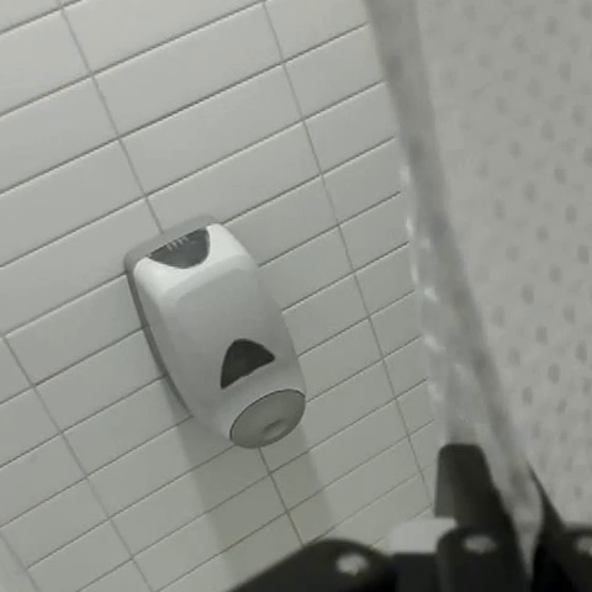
Please estimate the real-world length of the soap dispenser, taking its longest visible dimension. (in centimetres) Round it. 32 centimeters
